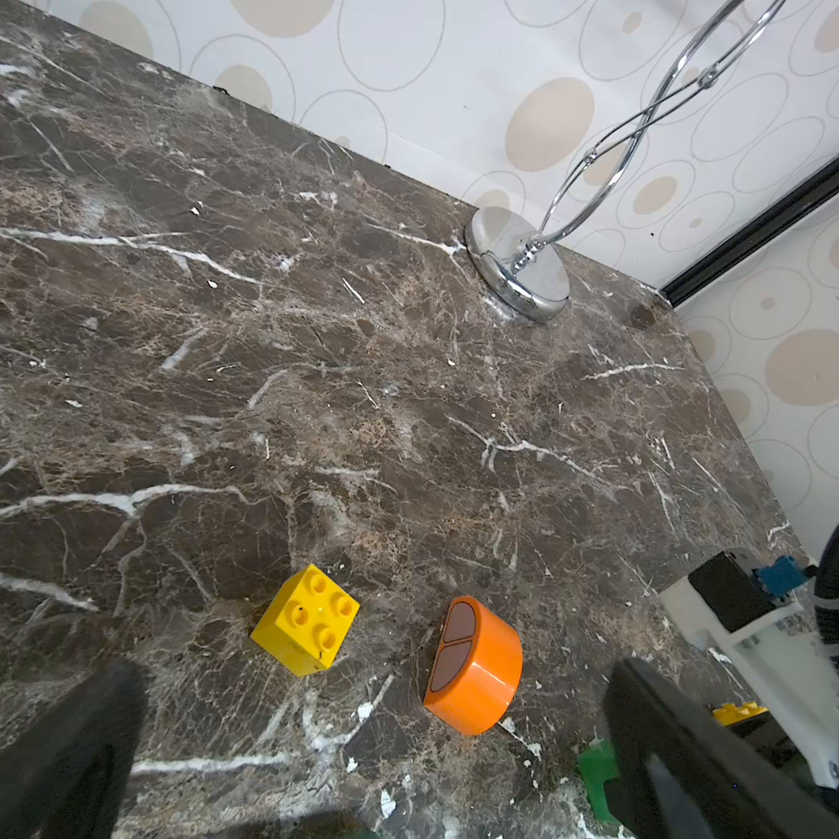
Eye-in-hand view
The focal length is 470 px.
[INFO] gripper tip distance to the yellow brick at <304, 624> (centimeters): 12.1
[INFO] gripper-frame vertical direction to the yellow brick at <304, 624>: down
